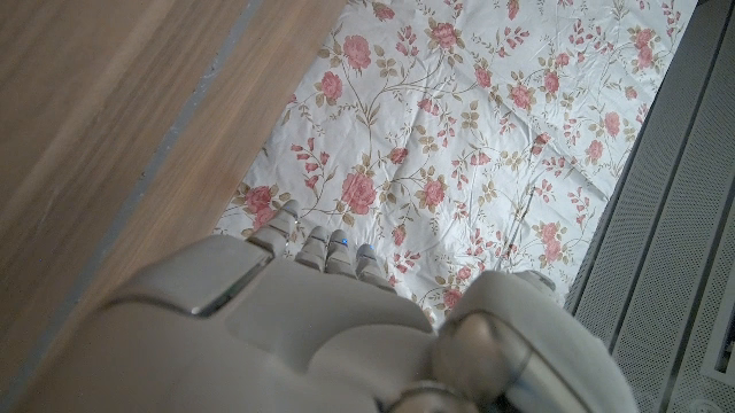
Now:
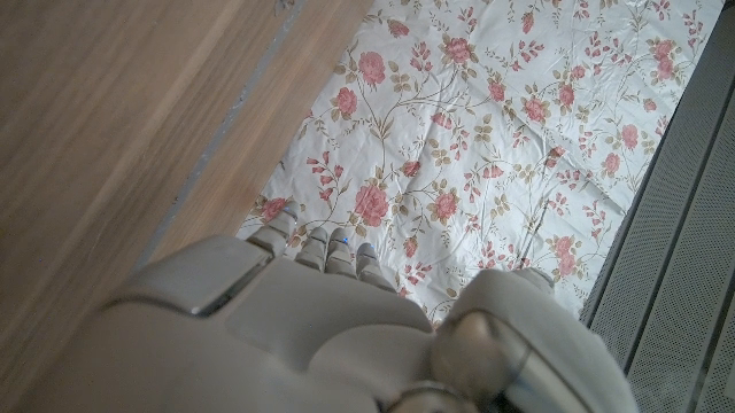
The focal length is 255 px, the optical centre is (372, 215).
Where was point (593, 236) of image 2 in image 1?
[577, 222]
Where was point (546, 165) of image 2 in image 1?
[532, 152]
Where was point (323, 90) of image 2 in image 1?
[306, 73]
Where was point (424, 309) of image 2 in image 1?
[414, 298]
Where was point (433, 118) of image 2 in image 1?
[420, 104]
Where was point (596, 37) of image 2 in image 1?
[580, 24]
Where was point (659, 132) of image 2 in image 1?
[640, 120]
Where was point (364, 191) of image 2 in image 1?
[351, 178]
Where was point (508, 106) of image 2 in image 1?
[494, 92]
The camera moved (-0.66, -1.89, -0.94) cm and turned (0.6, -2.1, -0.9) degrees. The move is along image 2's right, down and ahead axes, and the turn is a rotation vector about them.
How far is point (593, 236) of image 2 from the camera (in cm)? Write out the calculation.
Match in image 1: (577, 222)
Lens distortion: small
With the camera's turn undone = (577, 222) rotated by (-0.6, 2.1, 0.9) degrees = (593, 228)
Shift in y = 228 - 236 = -8 px, too small to triangulate
Depth ≈ 69.5 cm
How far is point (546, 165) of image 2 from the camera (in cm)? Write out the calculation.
Match in image 1: (532, 152)
Lens distortion: small
With the camera's turn undone = (532, 152) rotated by (-0.6, 2.1, 0.9) degrees = (546, 156)
Shift in y = 156 - 165 = -9 px, too small to triangulate
Depth ≈ 65.9 cm
